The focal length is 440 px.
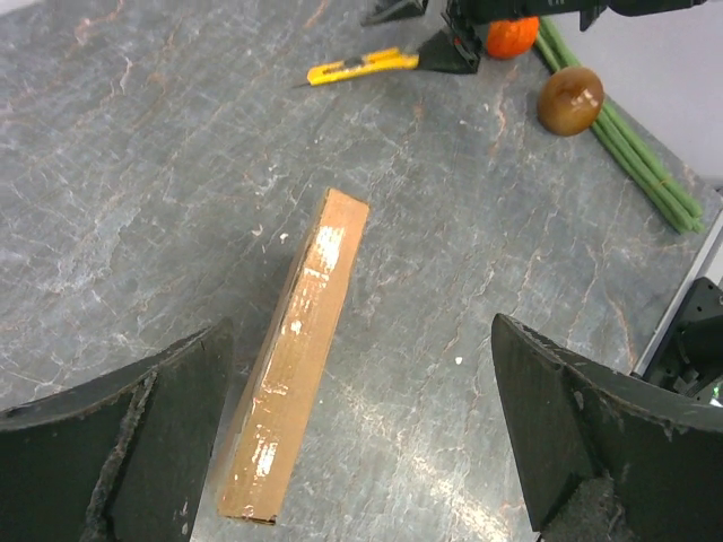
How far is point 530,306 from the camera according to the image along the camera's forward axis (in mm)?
463

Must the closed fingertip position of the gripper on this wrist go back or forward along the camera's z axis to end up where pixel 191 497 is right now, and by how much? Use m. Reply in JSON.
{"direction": "back", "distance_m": 0.037}

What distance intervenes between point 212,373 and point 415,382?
29.7cm

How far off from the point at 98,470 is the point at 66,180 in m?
0.399

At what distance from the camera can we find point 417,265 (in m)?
0.446

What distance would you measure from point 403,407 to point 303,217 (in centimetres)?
20.1

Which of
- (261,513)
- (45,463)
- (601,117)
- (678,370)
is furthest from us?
(601,117)

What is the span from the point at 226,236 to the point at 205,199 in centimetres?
4.3

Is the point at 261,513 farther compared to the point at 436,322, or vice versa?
the point at 436,322

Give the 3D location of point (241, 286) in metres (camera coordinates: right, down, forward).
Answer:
(-0.113, 0.013, 0.393)

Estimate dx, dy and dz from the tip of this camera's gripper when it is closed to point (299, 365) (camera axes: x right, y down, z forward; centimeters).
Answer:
(-3.7, 3.4, 10.3)

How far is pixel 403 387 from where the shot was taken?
0.398 metres

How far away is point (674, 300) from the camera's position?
20.40 inches

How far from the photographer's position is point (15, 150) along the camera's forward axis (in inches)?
15.13

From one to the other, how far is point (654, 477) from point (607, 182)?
1.892ft

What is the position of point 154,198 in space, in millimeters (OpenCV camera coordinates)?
(-195, -67, 401)

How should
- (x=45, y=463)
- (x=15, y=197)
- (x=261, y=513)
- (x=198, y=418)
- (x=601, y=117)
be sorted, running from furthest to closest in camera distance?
(x=601, y=117)
(x=15, y=197)
(x=261, y=513)
(x=198, y=418)
(x=45, y=463)

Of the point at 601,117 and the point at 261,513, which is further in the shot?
the point at 601,117

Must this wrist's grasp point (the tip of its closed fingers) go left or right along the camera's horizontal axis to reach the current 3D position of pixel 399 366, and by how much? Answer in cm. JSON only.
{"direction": "right", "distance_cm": 3.0}

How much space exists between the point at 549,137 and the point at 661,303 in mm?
241

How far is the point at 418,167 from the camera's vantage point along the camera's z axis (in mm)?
490

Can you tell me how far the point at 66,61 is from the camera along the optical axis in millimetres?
427

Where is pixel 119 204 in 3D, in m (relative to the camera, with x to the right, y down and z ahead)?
(-0.221, -0.060, 0.390)

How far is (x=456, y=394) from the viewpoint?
1.340 feet

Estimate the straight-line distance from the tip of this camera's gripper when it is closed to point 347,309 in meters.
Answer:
0.263

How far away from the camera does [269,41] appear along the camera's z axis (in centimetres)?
50.1
